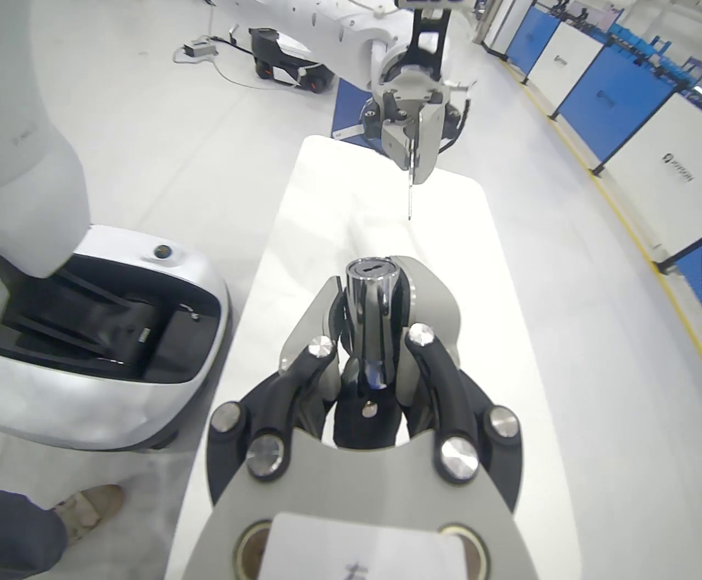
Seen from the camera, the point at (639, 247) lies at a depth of 245.7cm.
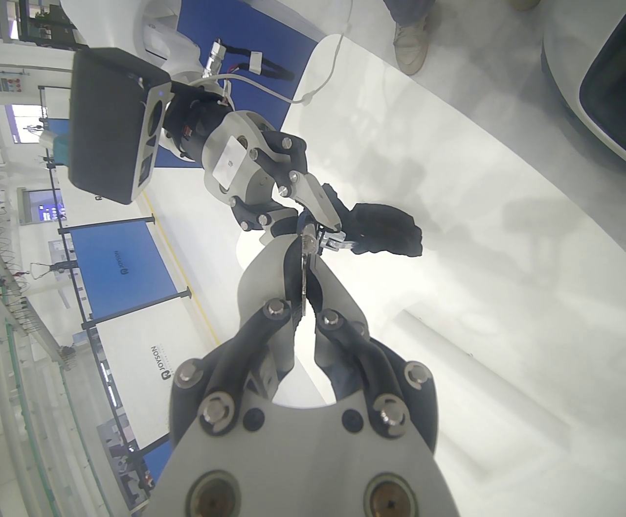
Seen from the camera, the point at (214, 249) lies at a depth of 236.3cm.
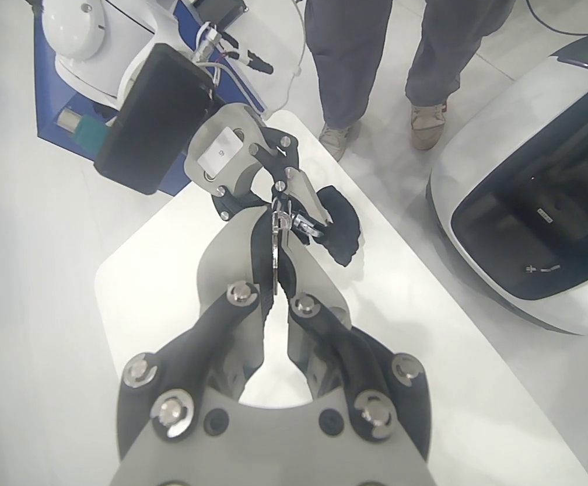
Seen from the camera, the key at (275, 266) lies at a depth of 12.1cm.
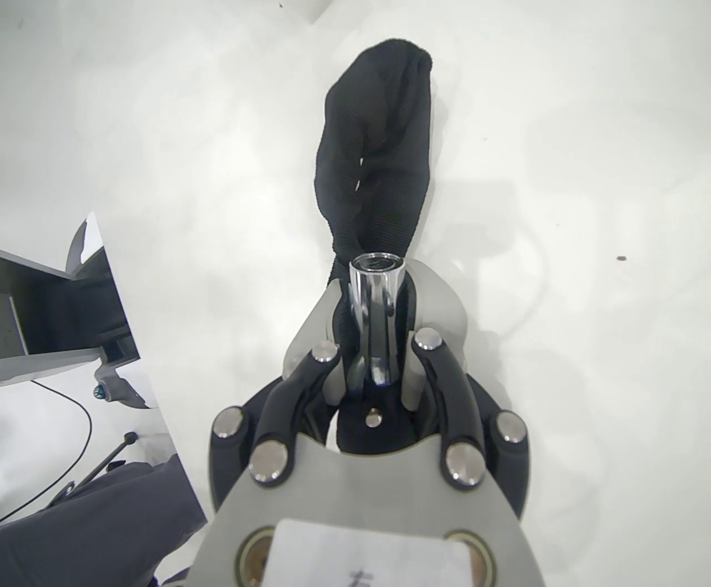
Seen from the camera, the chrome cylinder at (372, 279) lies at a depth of 10.2cm.
